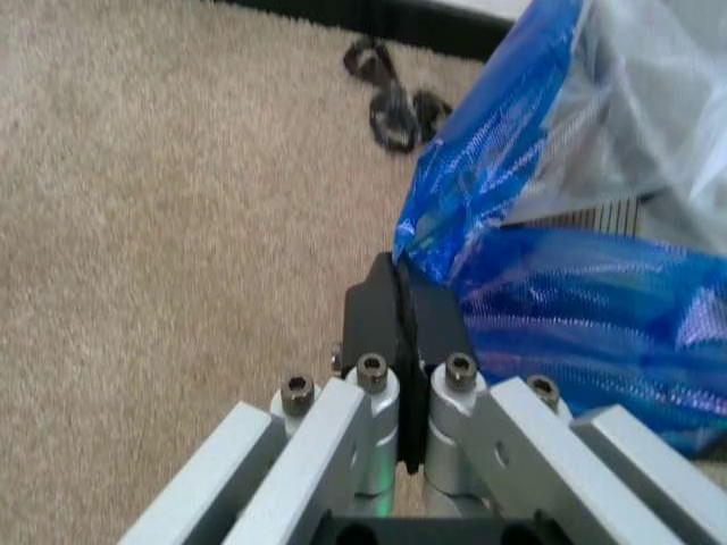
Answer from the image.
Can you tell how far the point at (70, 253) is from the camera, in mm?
About 329 millimeters from the camera.
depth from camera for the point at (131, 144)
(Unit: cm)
36.9 centimeters.
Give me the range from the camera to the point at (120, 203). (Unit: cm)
About 35.0 centimeters from the camera.
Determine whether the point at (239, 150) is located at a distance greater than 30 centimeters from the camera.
yes
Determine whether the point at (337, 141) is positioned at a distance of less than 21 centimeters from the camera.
no
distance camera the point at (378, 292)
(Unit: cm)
Looks like 11.6 centimeters.
